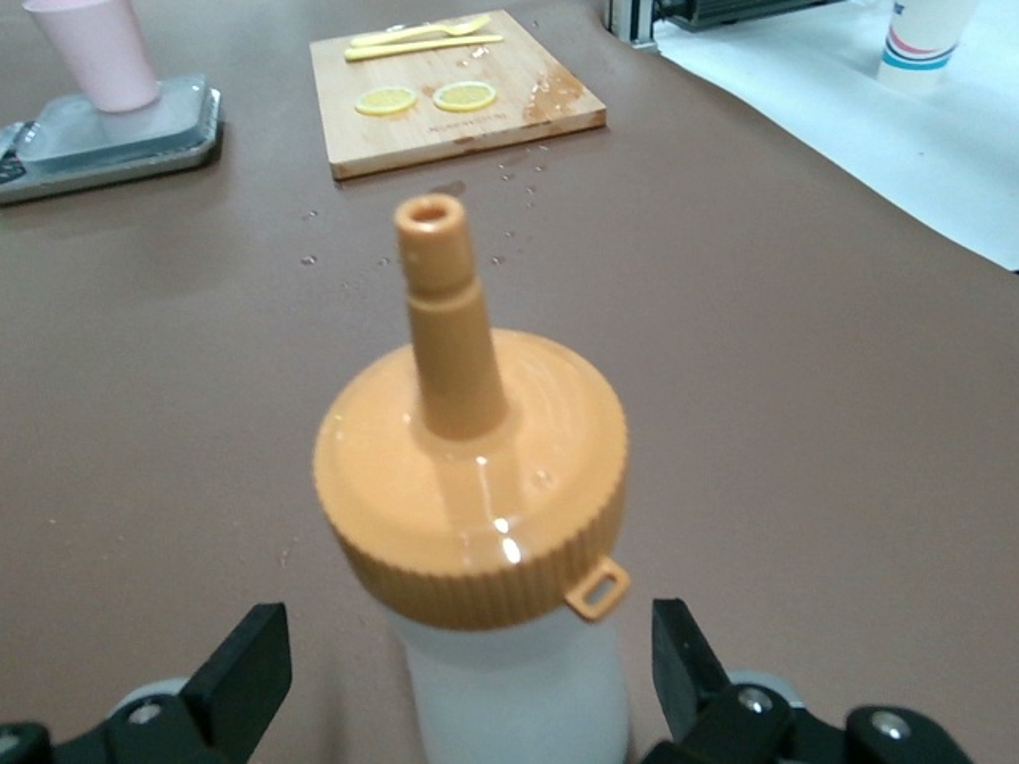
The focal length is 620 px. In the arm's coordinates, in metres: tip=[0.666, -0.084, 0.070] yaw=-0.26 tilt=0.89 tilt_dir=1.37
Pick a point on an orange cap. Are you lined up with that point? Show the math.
Orange cap: at (472, 478)
Where the gripper would land, going straight down: (472, 608)
Error right in the picture ≈ 0.011 m
Error up in the picture ≈ -0.018 m (as if seen from straight overhead; perspective puts the point's pixel above the landing spot)
Picture right, in the arm's axes = (cos(yaw), sin(yaw)) = (cos(-0.26), sin(-0.26)) = (0.966, -0.257)
Picture up, in the arm's axes = (-sin(yaw), cos(yaw)) = (0.257, 0.966)
Move = error right × picture right + error up × picture up = 0.011 × (0.966, -0.257) + (-0.018) × (0.257, 0.966) = (0.006, -0.020) m
New position = tip + move = (0.666, -0.084) + (0.006, -0.020) = (0.672, -0.104) m
Length of the move = √(0.006² + (-0.020)²) = 0.021 m
Lined up (within 0.02 m)? 0.021 ≥ 0.02, so no
